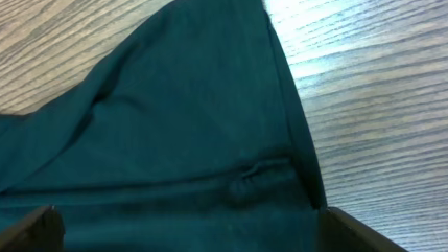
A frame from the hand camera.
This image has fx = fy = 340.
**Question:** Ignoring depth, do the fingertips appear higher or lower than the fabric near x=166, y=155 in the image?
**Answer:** Lower

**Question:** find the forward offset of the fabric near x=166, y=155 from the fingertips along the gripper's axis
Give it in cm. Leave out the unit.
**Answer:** 17.7

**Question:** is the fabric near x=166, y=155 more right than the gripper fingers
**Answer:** Nope

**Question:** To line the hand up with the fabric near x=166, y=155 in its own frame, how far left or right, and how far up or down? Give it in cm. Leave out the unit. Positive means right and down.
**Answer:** (-2.0, 9.5)

